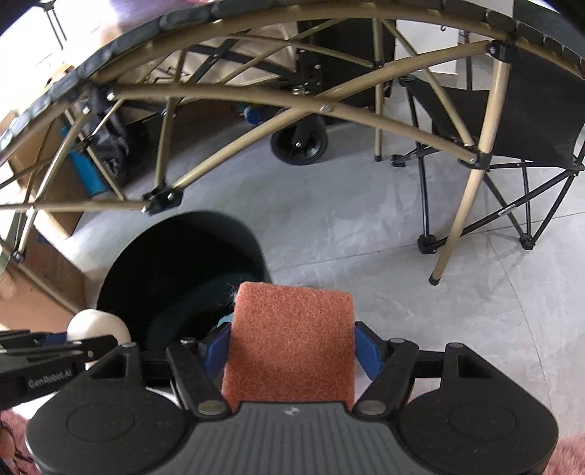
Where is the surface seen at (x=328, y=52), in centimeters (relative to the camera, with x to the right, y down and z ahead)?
(7.5, -46.0, 45.8)

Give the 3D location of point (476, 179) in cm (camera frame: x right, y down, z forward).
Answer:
(24.0, -11.1, 28.6)

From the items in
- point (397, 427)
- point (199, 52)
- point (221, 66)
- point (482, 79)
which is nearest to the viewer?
point (397, 427)

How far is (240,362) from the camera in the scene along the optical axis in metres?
0.120

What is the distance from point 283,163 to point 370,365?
2.545 ft

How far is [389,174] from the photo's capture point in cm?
70.8

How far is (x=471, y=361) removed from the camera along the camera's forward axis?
72mm

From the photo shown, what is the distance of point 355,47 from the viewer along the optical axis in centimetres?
59.1

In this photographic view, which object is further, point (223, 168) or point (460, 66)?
point (460, 66)

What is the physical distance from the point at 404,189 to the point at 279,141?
0.370 metres

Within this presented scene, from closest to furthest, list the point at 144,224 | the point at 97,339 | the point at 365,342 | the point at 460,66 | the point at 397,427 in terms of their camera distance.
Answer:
the point at 397,427
the point at 365,342
the point at 97,339
the point at 144,224
the point at 460,66

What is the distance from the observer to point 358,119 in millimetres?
222

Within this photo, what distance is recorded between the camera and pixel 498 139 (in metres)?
0.327

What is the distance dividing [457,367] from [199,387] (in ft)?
0.247

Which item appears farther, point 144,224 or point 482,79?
point 482,79

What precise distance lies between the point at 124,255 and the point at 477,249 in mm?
692

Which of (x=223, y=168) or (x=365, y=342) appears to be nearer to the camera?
(x=365, y=342)

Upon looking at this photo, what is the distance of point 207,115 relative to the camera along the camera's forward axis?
3.671 feet

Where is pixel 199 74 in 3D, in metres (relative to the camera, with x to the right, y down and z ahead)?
(-0.243, -0.487, 0.547)

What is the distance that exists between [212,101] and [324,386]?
130.6 centimetres

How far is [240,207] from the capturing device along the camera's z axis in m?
0.713

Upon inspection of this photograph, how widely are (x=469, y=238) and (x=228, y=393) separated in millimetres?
644

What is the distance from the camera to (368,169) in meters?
0.731
